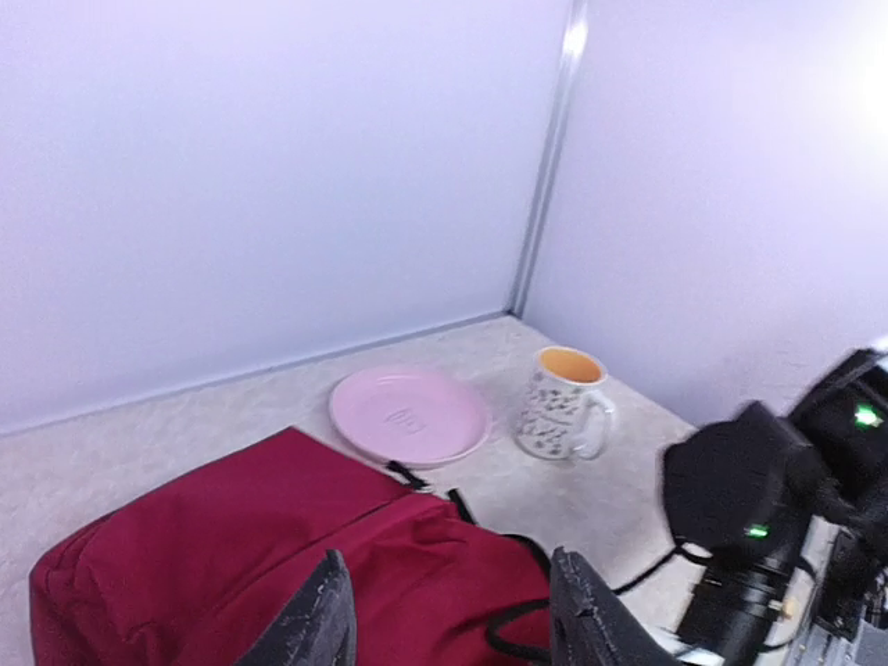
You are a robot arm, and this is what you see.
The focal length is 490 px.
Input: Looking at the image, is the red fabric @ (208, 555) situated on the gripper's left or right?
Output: left
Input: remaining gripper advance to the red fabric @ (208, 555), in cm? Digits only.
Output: 10.0
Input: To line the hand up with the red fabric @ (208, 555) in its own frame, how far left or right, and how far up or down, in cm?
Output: left: 13.9; down: 13.6
